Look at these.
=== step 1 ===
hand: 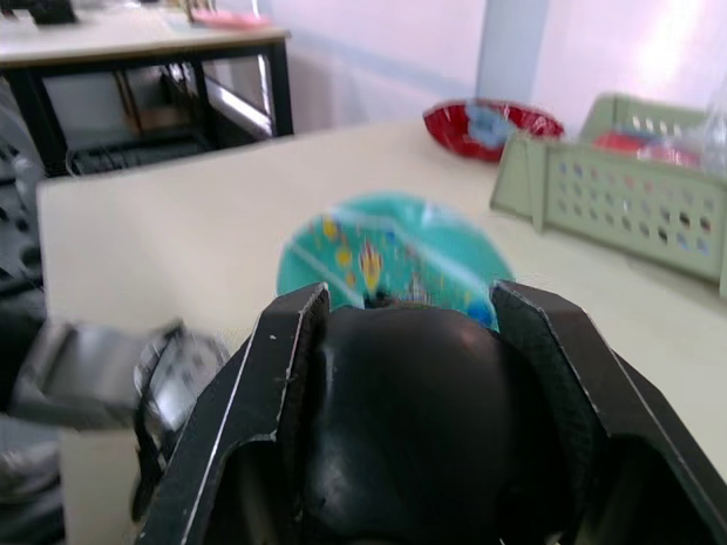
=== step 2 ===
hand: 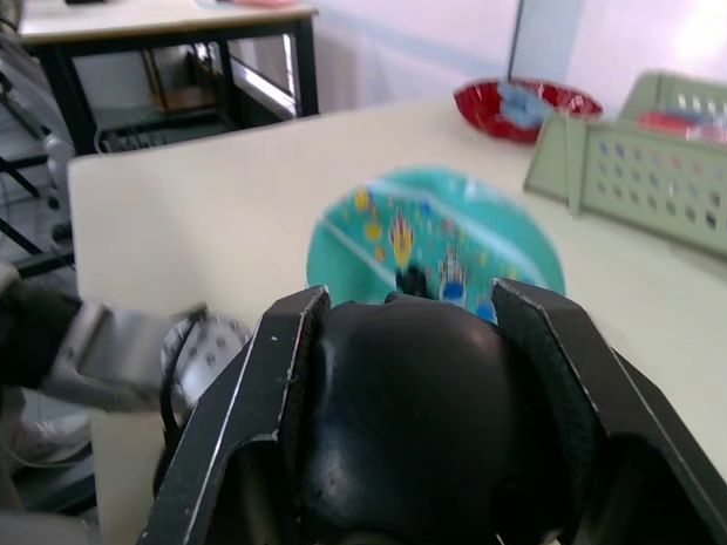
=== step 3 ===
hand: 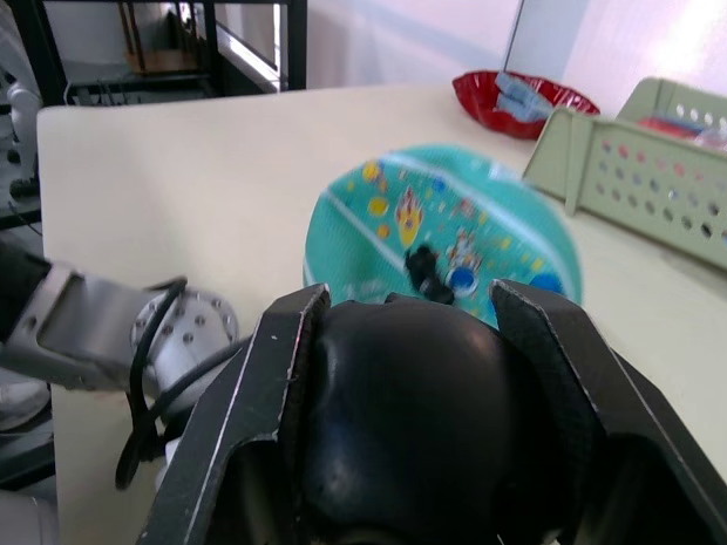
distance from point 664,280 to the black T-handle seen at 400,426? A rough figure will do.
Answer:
48 cm.
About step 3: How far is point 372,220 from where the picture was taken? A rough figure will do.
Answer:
29 cm.
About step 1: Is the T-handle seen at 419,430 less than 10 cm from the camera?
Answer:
Yes.
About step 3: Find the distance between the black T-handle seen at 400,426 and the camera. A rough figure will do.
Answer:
6 cm.
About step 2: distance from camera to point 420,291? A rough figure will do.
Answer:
29 cm.
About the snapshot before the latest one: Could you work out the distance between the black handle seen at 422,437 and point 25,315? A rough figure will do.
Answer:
29 cm.
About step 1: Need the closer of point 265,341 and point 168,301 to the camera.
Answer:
Point 265,341.
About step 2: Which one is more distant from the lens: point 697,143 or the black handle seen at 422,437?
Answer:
Point 697,143.
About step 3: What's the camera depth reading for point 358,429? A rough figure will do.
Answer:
6 cm.
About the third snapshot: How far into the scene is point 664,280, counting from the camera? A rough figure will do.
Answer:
44 cm.
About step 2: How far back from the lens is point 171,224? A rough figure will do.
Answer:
55 cm.
